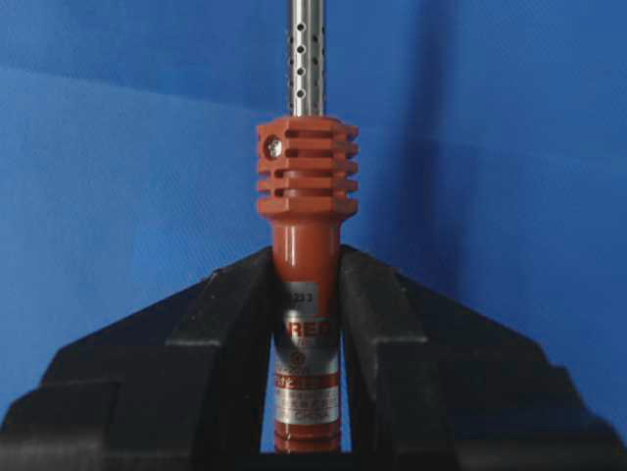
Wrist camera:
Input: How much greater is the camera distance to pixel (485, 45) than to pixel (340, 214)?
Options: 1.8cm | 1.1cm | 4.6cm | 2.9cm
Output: 4.6cm
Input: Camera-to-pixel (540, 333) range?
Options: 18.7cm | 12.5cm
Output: 18.7cm
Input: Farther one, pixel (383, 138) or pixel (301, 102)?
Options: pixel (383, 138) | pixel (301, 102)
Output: pixel (383, 138)
